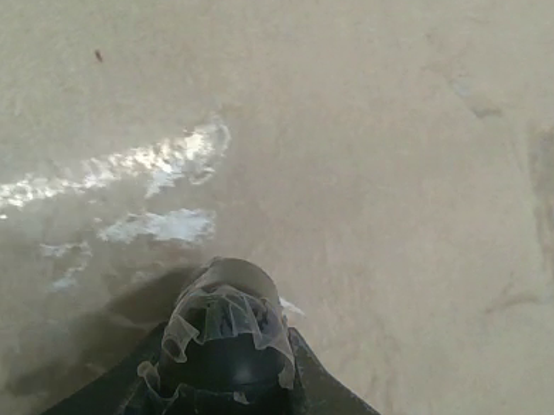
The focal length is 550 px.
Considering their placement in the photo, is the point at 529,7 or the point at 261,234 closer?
the point at 261,234

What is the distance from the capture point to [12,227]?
0.435ft

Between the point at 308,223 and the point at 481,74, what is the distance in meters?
0.11

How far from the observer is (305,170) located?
7.10 inches

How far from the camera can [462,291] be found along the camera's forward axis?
21.5 cm

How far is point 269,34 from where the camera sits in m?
0.18

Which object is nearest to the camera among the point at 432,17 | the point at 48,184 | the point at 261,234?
the point at 48,184

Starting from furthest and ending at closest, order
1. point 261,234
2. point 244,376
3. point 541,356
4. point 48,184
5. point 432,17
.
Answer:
1. point 541,356
2. point 432,17
3. point 261,234
4. point 48,184
5. point 244,376

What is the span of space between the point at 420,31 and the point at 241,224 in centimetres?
10.7

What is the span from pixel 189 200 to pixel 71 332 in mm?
48

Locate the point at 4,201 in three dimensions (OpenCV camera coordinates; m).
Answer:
(-0.067, -0.001, 0.133)

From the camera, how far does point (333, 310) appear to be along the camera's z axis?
181mm

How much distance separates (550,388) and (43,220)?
0.22 metres

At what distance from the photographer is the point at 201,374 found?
0.308 feet

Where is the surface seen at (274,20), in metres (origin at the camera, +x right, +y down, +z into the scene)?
(-0.001, -0.059, 0.179)

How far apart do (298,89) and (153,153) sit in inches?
2.14

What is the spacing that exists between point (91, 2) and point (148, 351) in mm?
94

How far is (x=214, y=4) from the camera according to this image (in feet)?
0.55

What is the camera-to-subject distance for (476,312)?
218 mm

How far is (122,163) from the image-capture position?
0.488ft

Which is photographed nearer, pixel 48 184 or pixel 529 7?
pixel 48 184

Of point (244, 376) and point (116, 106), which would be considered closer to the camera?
point (244, 376)

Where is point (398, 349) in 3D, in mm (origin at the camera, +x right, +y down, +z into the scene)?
(43, 51, 195)
